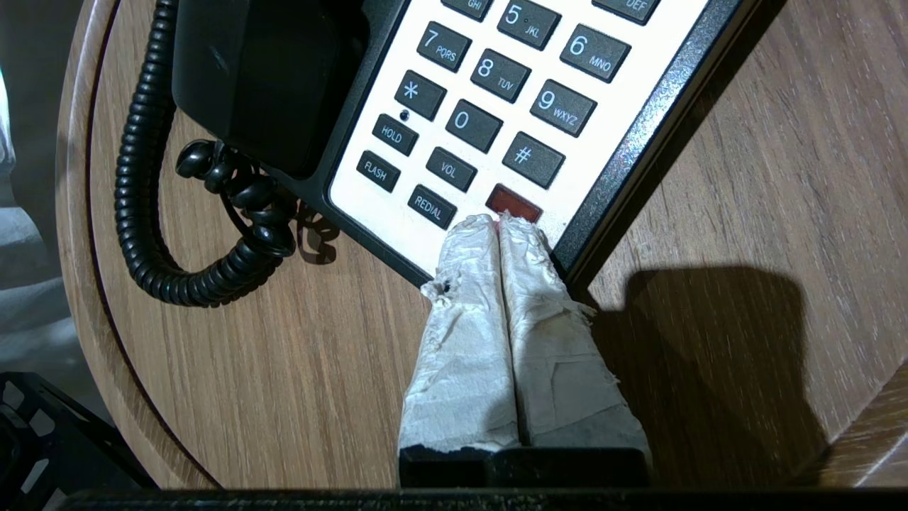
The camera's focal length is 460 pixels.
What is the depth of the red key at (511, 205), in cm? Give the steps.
Actual size ≈ 1.5 cm
Edge pixels: (490, 193), (536, 220)
Size in pixels = √((536 - 490)² + (220 - 193)²) = 53 px
Depth = focal length · actual size / size in pixels = 460 · 1.5 / 53 = 13.0 cm
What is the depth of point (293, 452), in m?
0.191
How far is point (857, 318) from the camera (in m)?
0.125
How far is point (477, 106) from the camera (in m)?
0.127
